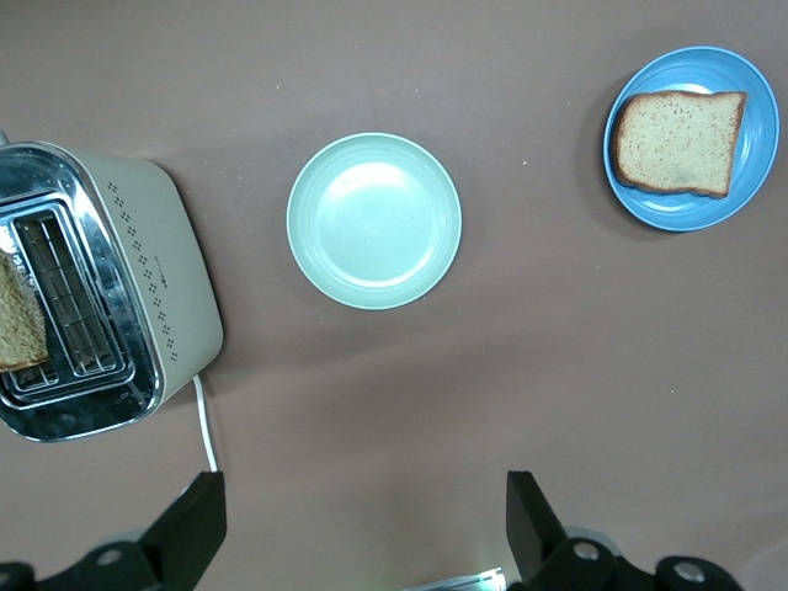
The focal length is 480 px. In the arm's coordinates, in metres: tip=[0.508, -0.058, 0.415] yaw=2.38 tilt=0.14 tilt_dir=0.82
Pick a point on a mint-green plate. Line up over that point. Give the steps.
Mint-green plate: pixel (373, 208)
Going straight down, the gripper lands at: (388, 274)
Error right in the image ≈ -0.015 m
Error up in the image ≈ 0.077 m
Image right, in the arm's axes = (cos(yaw), sin(yaw)) = (cos(2.38), sin(2.38)) = (-0.724, 0.690)
Image up, in the arm's axes = (-sin(yaw), cos(yaw)) = (-0.690, -0.724)
Move = error right · image right + error up · image up = -0.015 · (-0.724, 0.690) + 0.077 · (-0.690, -0.724) = (-0.042, -0.066) m
New position = tip + move = (0.508, -0.058) + (-0.042, -0.066) = (0.466, -0.124) m
Length of the move = √((-0.042)² + (-0.066)²) = 0.078 m
Lined up before moving (within 0.02 m)? 0.078 ≥ 0.02, so no
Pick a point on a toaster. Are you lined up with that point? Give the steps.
Toaster: pixel (96, 234)
Going straight down, the gripper lands at: (388, 274)
Error right in the image ≈ -0.232 m
Error up in the image ≈ 0.068 m
Image right, in the arm's axes = (cos(yaw), sin(yaw)) = (cos(2.38), sin(2.38)) = (-0.724, 0.690)
Image up, in the arm's axes = (-sin(yaw), cos(yaw)) = (-0.690, -0.724)
Move = error right · image right + error up · image up = -0.232 · (-0.724, 0.690) + 0.068 · (-0.690, -0.724) = (0.121, -0.209) m
New position = tip + move = (0.508, -0.058) + (0.121, -0.209) = (0.629, -0.267) m
Length of the move = √(0.121² + (-0.209)²) = 0.241 m
Lined up (within 0.02 m)? 0.241 ≥ 0.02, so no
